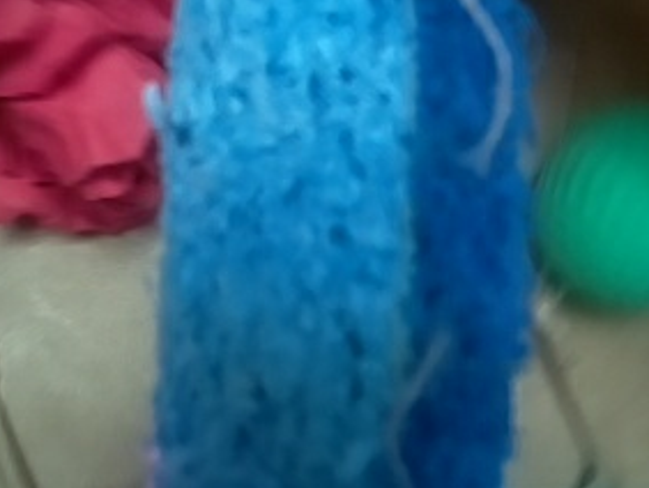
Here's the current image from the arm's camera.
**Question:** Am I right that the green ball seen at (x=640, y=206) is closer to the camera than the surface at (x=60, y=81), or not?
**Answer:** no

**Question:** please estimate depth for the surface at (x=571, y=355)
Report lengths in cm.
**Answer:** approximately 17.1 centimeters

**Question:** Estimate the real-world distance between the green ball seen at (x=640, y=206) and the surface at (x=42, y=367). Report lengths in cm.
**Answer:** approximately 11.9 centimeters

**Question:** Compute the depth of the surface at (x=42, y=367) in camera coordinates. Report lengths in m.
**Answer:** approximately 0.148 meters

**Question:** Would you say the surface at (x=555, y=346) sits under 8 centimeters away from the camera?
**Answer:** no

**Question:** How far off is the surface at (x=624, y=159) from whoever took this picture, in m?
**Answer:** approximately 0.145 meters

